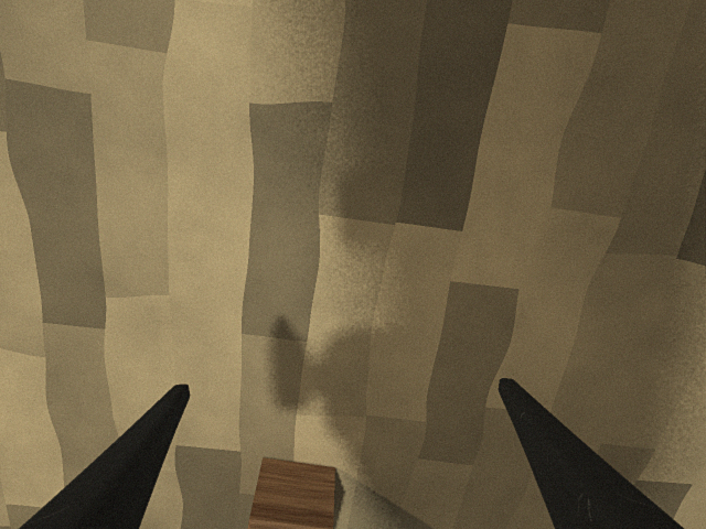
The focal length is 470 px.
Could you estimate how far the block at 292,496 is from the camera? 23.0 centimeters
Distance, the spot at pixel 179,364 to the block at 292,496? 8.5 centimeters
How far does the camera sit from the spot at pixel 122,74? 17.7 centimeters
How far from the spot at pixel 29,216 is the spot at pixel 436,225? 17.2 centimeters
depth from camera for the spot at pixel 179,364 22.7 centimeters
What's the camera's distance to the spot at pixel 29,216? 19.8 centimeters
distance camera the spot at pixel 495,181 19.4 centimeters
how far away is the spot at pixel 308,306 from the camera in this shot 21.6 centimeters
